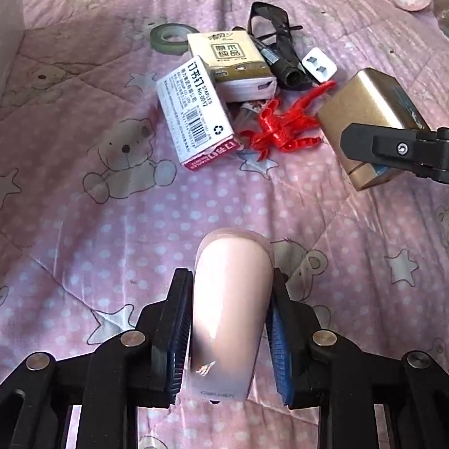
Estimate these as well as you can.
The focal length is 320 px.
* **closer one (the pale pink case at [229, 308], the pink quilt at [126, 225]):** the pale pink case
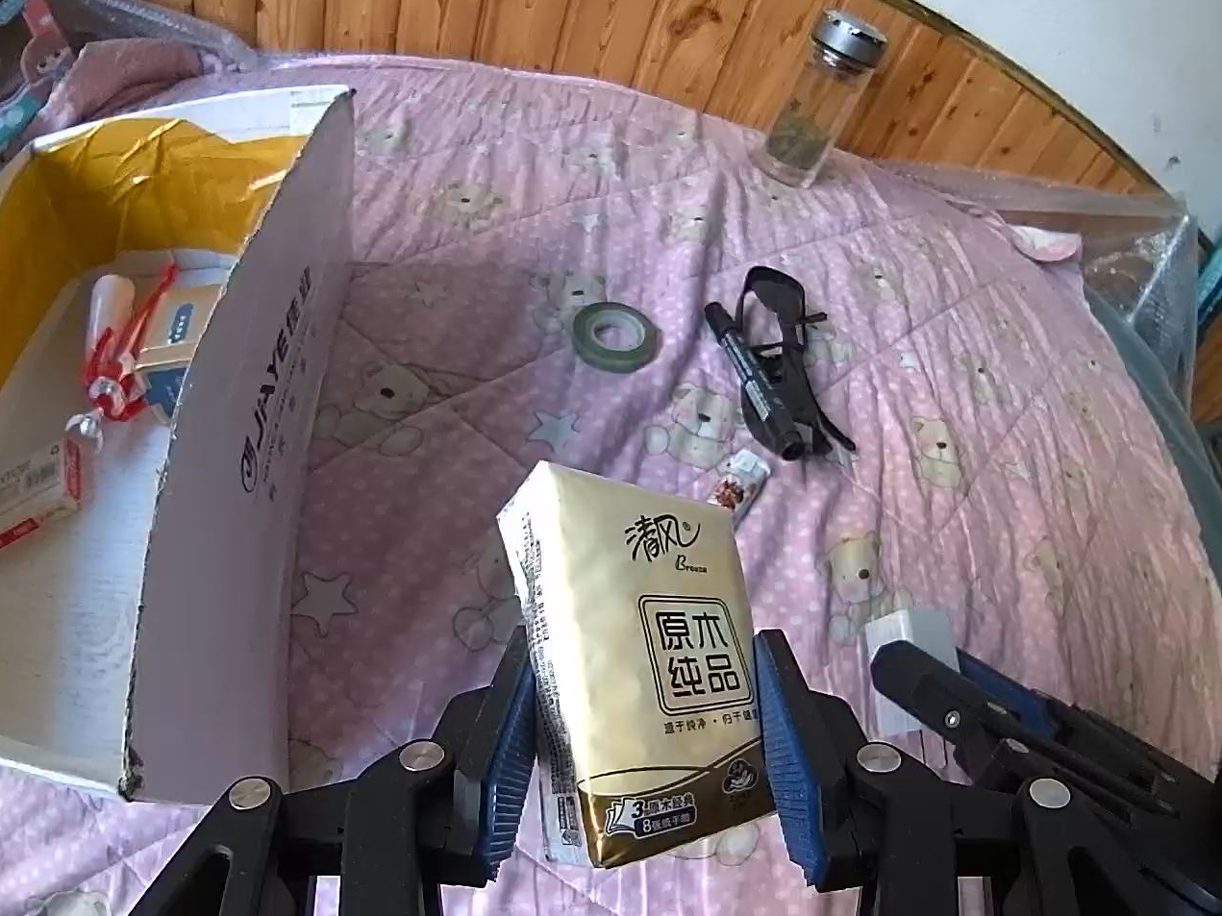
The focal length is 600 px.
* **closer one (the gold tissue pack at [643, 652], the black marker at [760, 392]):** the gold tissue pack
